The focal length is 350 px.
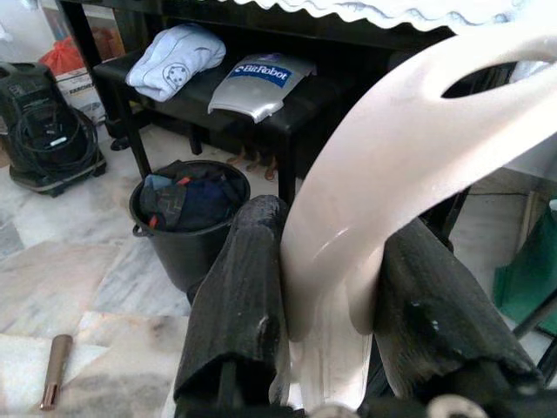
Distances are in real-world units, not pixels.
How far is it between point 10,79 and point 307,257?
1377mm

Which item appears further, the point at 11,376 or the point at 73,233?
the point at 73,233

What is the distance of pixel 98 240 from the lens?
3.591 ft

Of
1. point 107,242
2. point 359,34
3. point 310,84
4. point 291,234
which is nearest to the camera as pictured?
point 291,234

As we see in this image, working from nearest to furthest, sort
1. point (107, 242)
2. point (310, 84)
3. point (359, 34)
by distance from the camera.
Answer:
point (359, 34) < point (310, 84) < point (107, 242)

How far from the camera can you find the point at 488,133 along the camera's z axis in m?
0.068

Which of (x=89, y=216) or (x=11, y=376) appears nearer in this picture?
(x=11, y=376)

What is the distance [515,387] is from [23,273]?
123.4cm

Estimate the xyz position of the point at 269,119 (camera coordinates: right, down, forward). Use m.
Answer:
(-0.024, -0.172, 0.723)

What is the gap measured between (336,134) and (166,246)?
775 mm

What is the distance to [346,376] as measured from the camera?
0.276 feet

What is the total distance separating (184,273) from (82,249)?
1.387 feet

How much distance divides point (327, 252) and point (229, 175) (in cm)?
84.3

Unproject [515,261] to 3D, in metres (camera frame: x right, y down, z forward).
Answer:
(0.612, 0.152, 0.919)

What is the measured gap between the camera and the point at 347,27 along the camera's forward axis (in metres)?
0.603

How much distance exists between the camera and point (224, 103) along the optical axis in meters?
0.731

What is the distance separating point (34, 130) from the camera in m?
1.103

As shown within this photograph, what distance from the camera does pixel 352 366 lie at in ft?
0.272

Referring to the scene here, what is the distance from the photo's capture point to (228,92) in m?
0.751

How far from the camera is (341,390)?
8.5 cm

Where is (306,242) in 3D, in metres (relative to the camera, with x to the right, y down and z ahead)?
(0.005, 0.007, 0.064)

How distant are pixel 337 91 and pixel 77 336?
2.843 feet
